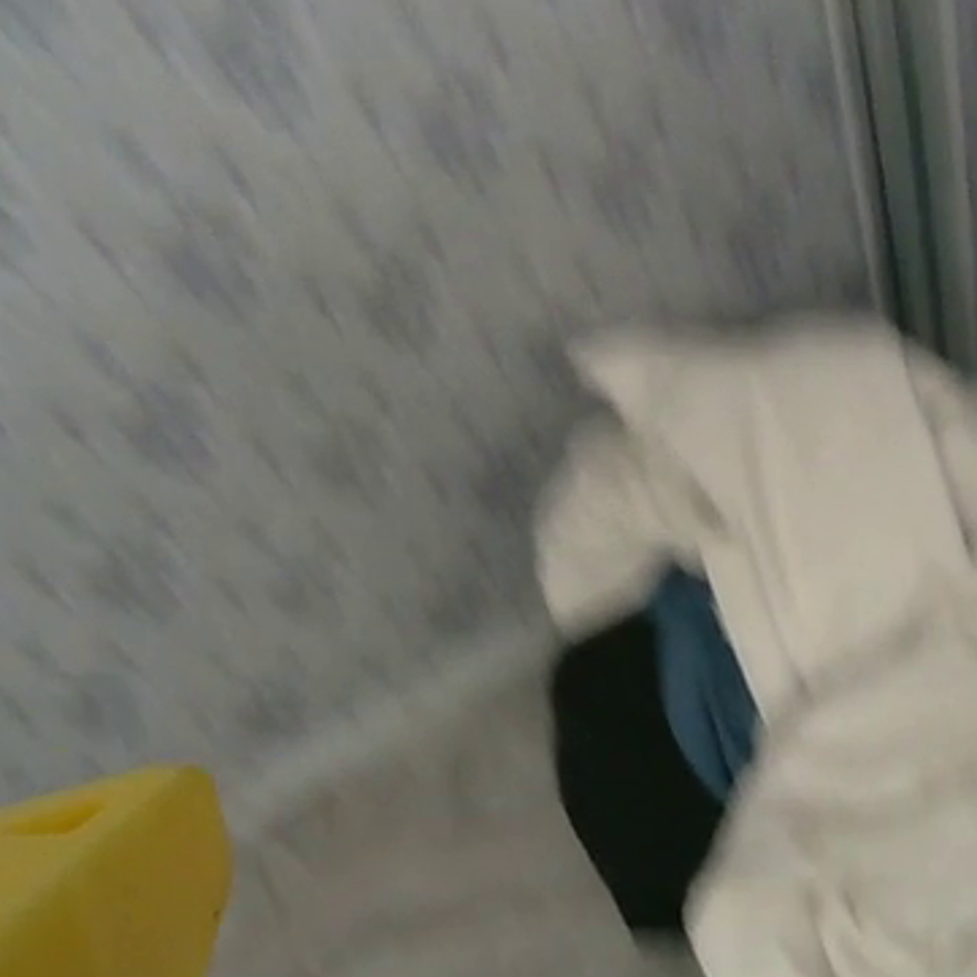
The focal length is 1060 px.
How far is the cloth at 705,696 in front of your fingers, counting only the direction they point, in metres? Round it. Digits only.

0.27

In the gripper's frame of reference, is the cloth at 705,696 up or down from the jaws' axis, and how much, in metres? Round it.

0.22 down

